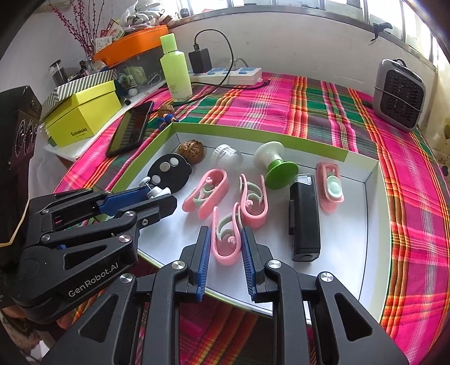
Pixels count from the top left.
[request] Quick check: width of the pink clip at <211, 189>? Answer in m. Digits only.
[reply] 0.024
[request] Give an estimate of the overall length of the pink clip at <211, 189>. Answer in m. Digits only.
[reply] 0.041
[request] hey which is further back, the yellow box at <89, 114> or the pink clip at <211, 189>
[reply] yellow box
